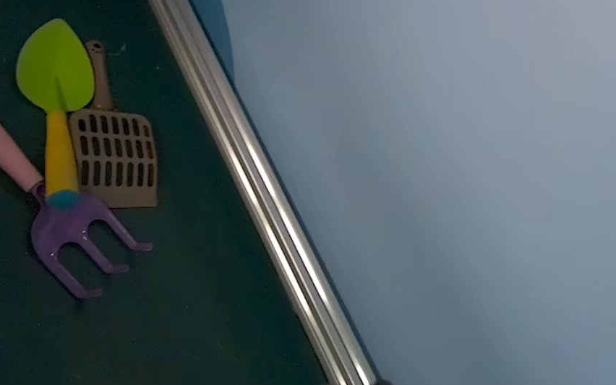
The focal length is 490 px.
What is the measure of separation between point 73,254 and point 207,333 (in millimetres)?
147

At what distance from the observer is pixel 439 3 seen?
0.412 m

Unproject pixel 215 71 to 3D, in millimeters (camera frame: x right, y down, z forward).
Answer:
(-103, -132, 559)

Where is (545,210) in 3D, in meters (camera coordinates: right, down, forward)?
(0.197, 0.013, 0.389)

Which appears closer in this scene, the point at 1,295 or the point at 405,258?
the point at 1,295

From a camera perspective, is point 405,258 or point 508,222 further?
point 405,258

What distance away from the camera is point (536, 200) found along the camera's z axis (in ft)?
1.286

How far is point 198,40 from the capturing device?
566 millimetres

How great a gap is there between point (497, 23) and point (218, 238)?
1.221 feet

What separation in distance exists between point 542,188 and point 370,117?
175mm

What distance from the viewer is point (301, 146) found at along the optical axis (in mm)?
552

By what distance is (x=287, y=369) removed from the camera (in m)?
0.562

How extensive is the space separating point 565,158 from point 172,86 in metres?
0.477

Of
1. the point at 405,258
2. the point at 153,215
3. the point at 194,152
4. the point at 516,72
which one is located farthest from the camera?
the point at 194,152

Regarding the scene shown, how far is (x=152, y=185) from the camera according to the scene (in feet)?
1.791

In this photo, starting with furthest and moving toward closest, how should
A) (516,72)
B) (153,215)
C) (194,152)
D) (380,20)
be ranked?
(194,152) → (153,215) → (380,20) → (516,72)

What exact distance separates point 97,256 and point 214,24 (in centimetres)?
28.8

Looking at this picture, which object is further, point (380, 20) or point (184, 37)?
point (184, 37)

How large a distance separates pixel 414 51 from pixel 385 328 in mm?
270

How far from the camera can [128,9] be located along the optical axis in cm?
65.1

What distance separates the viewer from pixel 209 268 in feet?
1.827

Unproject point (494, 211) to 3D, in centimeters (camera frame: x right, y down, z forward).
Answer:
(16.6, 1.4, 41.8)

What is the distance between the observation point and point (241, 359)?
53.2 cm
